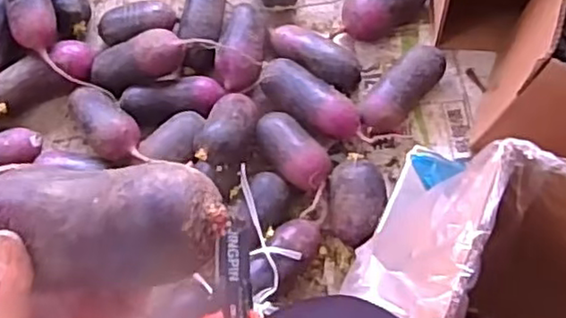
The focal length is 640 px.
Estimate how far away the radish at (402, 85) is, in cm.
79.9
